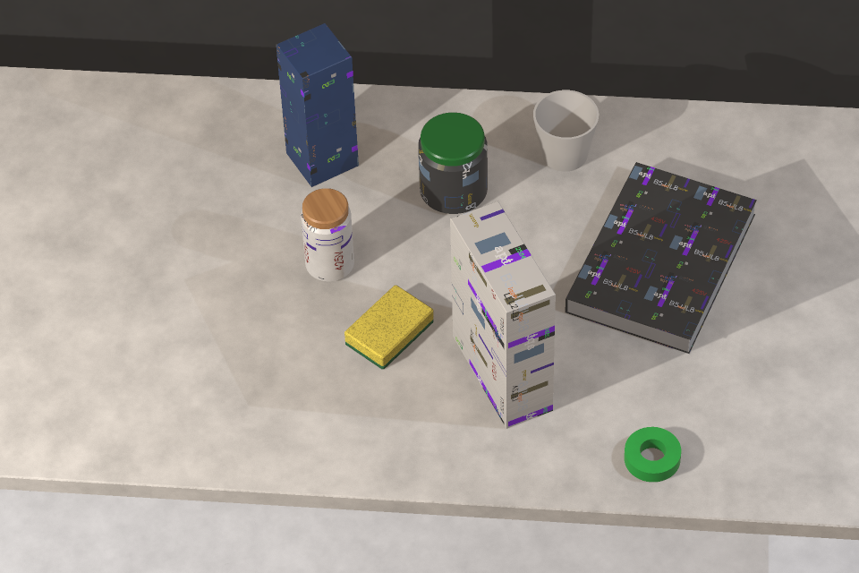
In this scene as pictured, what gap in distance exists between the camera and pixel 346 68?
350.7 cm

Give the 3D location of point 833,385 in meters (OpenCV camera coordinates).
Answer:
(0.503, 0.123, 3.427)

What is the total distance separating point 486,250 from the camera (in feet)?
10.723

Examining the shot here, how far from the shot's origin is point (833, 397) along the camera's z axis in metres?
3.416

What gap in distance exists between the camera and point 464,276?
3329mm

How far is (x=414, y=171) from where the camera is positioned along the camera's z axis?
143.98 inches

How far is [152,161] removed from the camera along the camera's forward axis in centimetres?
367.7

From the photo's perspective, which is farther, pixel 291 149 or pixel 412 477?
pixel 291 149

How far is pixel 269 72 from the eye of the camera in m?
4.038

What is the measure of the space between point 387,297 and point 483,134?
0.249 metres

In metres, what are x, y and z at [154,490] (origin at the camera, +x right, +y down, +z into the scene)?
(-0.337, 0.249, 3.364)

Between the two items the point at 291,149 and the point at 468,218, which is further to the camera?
the point at 291,149

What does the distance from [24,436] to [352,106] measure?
60.3 centimetres

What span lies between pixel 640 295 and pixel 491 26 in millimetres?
608

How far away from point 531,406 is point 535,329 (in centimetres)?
15.5

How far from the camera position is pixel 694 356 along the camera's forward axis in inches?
136.18
